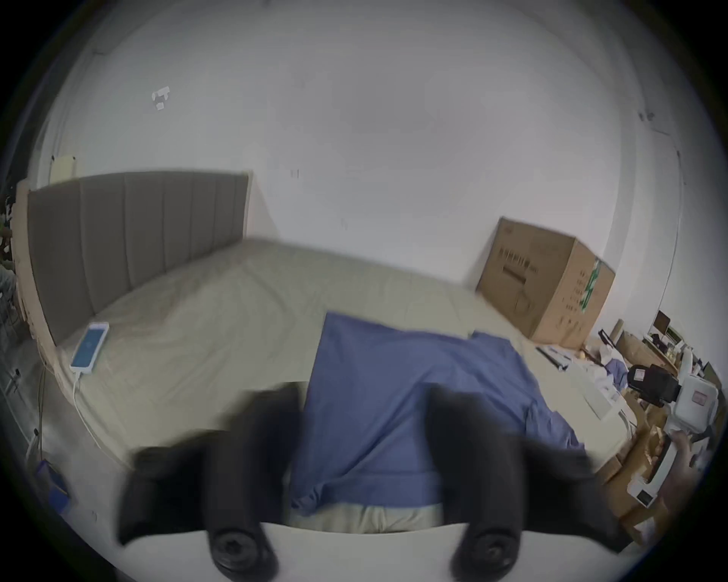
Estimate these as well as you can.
**Question:** So how far away from us is the point at <499, 189> in this picture?
**Answer:** about 105.8cm

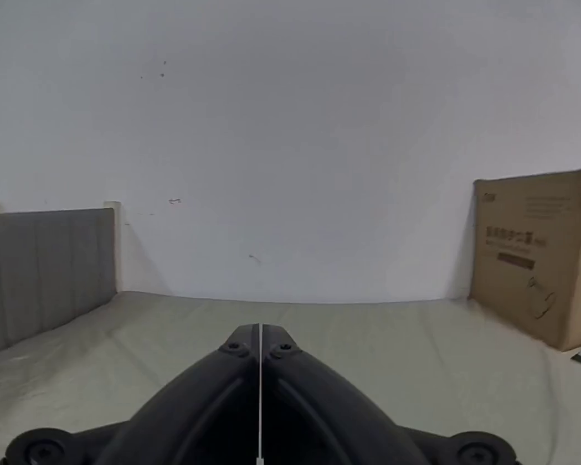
**Question:** So how far away from us is the point at <353, 285> in this picture?
**Answer:** about 123.5cm

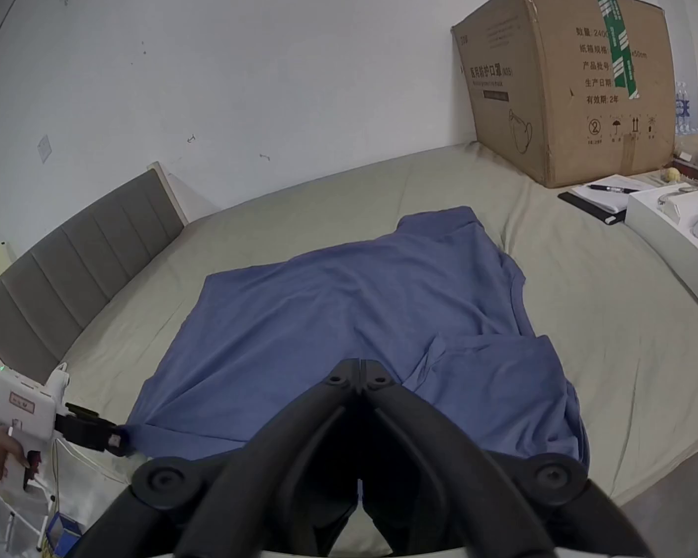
**Question:** So how far away from us is the point at <346, 341> in this picture?
**Answer:** about 37.7cm

